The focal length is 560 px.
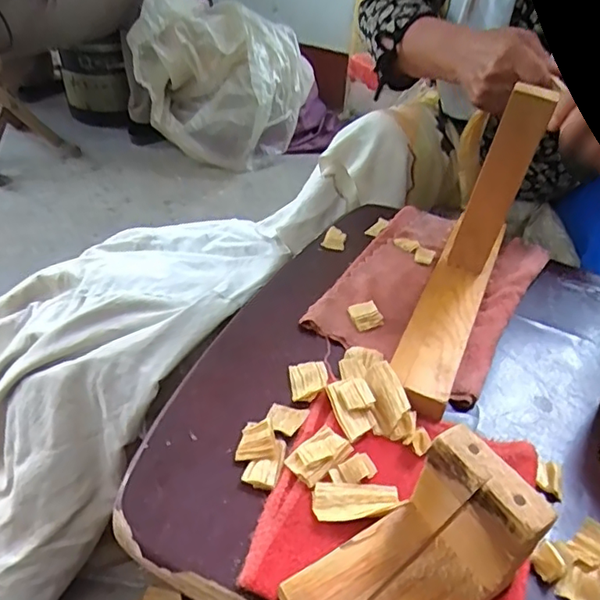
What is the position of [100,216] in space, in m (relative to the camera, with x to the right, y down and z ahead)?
(-0.499, -0.210, 1.394)

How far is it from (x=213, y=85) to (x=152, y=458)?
1.541 metres

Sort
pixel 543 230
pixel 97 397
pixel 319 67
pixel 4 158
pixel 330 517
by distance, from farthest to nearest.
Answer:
pixel 319 67, pixel 4 158, pixel 543 230, pixel 97 397, pixel 330 517

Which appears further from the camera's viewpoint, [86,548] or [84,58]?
[84,58]

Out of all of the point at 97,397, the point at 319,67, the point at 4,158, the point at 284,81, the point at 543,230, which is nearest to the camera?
the point at 97,397

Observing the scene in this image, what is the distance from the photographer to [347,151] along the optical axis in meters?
0.697

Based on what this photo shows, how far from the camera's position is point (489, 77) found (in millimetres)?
593

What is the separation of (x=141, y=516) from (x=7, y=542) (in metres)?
0.430

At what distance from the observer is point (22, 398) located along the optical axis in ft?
2.145

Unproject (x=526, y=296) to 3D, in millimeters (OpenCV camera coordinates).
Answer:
(203, -3, 498)

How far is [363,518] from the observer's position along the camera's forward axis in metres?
0.315

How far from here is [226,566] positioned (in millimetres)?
303

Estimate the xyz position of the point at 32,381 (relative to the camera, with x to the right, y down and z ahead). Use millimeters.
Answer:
(-312, 95, 649)

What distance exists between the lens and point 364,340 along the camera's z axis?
1.444ft

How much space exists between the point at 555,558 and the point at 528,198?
601mm

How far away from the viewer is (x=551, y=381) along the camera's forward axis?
425 millimetres

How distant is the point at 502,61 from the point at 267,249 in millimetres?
397

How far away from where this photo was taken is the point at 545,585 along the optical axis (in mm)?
306

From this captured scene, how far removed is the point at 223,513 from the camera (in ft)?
1.065

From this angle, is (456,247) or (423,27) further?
(423,27)

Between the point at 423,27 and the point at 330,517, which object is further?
the point at 423,27

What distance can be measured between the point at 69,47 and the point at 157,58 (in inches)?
10.19

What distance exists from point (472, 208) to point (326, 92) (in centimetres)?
184.9
